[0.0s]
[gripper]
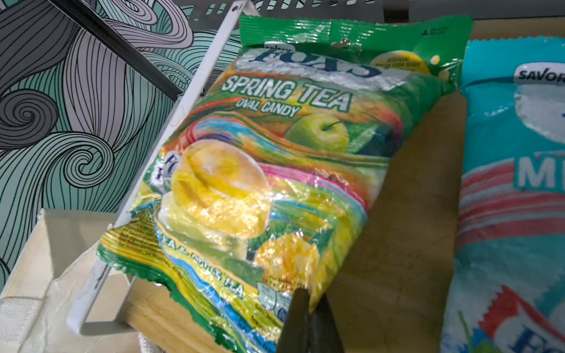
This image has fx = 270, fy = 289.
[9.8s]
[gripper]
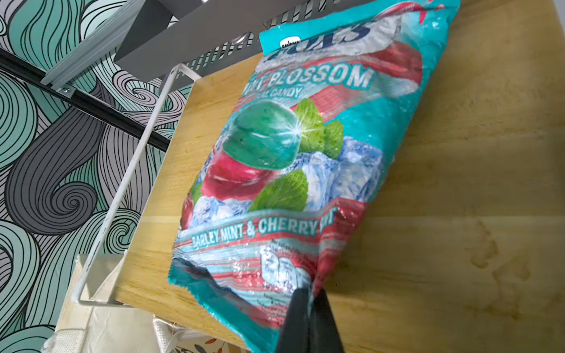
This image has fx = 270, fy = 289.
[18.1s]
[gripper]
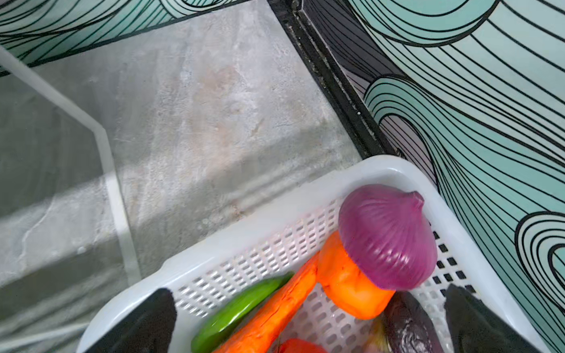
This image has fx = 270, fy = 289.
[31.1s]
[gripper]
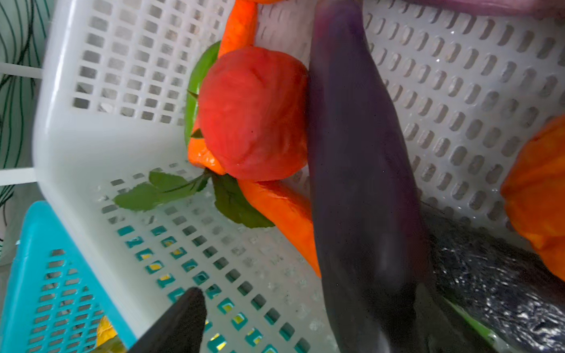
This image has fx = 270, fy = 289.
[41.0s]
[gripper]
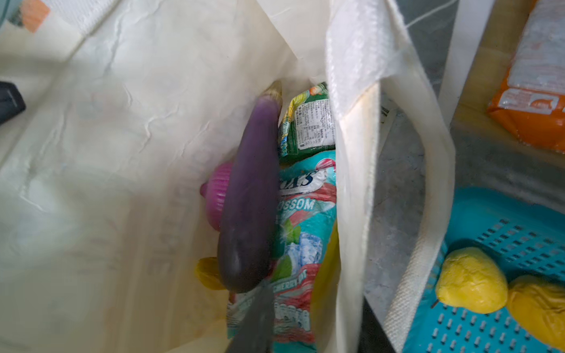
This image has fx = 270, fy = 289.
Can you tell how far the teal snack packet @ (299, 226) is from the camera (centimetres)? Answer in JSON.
{"result_cm": 23.3}
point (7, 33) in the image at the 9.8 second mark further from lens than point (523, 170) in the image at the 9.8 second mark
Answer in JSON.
{"result": true}
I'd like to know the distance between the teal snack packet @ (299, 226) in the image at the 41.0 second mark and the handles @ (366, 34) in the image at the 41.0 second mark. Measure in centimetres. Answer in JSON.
{"result_cm": 17.7}
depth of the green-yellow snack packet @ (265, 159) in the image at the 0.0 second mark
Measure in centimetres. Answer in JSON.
{"result_cm": 10.4}
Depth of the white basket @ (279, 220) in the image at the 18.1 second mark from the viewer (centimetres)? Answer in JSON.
{"result_cm": 20.8}
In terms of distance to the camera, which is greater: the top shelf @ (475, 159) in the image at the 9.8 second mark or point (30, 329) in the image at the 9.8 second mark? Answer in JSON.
{"result": "point (30, 329) in the image at the 9.8 second mark"}
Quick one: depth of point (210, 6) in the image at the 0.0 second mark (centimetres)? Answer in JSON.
{"result_cm": 21.8}
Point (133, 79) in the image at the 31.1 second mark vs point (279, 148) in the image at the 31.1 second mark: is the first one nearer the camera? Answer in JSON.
{"result": false}
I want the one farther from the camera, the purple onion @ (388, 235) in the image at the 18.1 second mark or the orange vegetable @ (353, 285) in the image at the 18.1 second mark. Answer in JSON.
{"result": "orange vegetable"}
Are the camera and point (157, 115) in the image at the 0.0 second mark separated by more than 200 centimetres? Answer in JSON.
{"result": false}
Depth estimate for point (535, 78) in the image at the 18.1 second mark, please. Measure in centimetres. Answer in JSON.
{"result_cm": 17.9}
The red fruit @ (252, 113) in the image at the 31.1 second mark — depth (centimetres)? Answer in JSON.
{"result_cm": 13.0}
